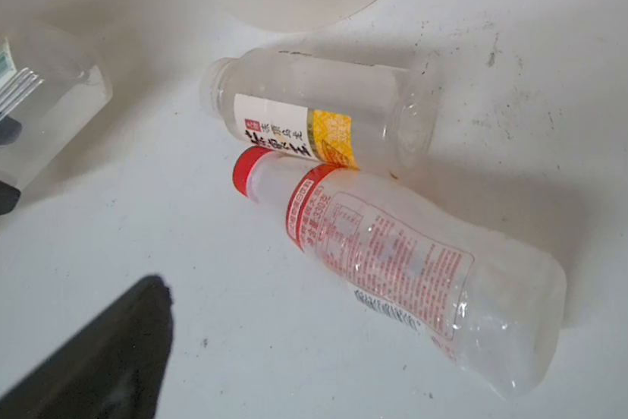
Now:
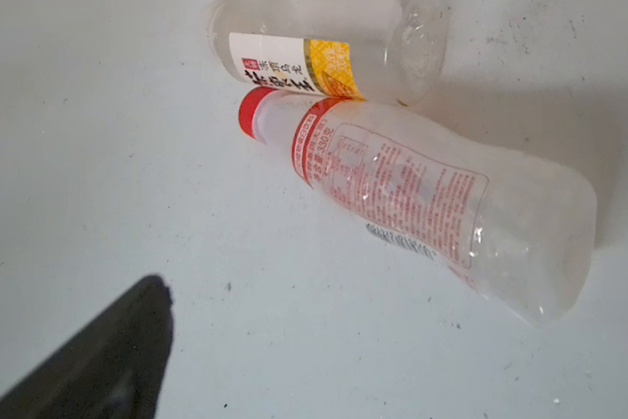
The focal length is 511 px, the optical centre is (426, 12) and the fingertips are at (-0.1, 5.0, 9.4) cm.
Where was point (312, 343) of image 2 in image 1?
[287, 405]
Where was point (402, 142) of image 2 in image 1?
[395, 215]
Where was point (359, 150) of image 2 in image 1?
[354, 219]
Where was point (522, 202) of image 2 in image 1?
[503, 281]
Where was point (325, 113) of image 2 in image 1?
[322, 179]
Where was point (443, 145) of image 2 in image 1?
[431, 221]
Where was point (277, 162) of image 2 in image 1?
[268, 221]
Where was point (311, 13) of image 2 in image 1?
[313, 82]
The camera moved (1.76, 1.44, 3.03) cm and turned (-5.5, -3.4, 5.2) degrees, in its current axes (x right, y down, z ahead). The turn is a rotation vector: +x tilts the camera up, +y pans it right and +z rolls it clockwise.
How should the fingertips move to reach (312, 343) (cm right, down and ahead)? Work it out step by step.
Same point in image 1: (287, 405)
Lens distortion: small, but non-square pixels can throw off triangulation
Depth by eye ≈ 26.2 cm
Right of the camera ≈ -5.9 cm
Down from the camera ≈ 15.9 cm
From the fingertips = (right, down, depth) − fingertips = (-5.9, 15.9, 26.2) − (-0.1, 5.0, 9.4) = (-5.8, 10.9, 16.8) cm
Would the fingertips close on that exact spot? no
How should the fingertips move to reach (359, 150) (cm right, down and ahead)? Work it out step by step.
Same point in image 1: (354, 219)
Lens distortion: small
Without the rotation = (354, 219) rotated by (5.5, 3.4, -5.2) degrees = (403, 167)
Shift in x = 403 − 359 = 44 px
Pixels from centre = 403 − 426 = -23 px
Depth = (focal length × move right − pixels from centre × move ahead) / shift = (511 × 1.76 − (-23) × 3.03) / 44 = (899.36 − (-69.69)) / 44 = 969.05 / 44 = 22.0 cm
Right of the camera ≈ -2.9 cm
Down from the camera ≈ 5.6 cm
From the fingertips = (right, down, depth) − fingertips = (-2.9, 5.6, 22.0) − (-0.1, 5.0, 9.4) = (-2.8, 0.6, 12.6) cm
Would the fingertips close on that exact spot? no
